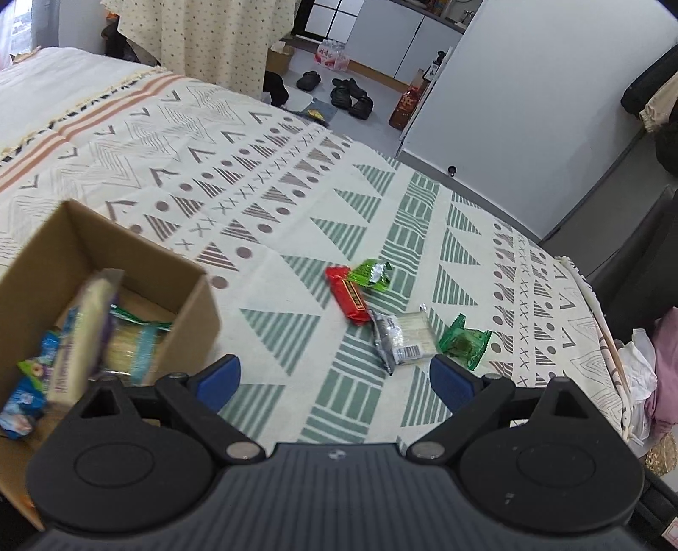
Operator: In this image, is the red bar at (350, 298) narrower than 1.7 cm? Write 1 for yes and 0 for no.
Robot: 0
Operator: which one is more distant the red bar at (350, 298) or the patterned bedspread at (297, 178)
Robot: Farther: the patterned bedspread
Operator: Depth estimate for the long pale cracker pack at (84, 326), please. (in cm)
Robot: Maybe 18.0 cm.
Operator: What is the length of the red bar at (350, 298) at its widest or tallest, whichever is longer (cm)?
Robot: That's around 6.9 cm.
